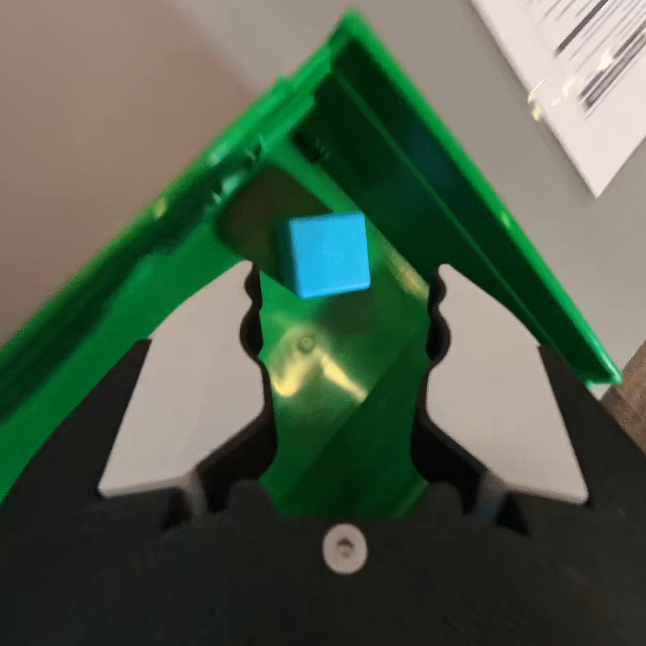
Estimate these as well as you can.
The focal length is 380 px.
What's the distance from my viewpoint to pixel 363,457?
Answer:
Around 25.9 centimetres.
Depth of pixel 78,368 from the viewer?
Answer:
It's about 21.6 centimetres away.
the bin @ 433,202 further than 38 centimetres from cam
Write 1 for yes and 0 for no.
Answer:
0
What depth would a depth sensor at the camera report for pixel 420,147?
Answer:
Depth: 14.7 centimetres.
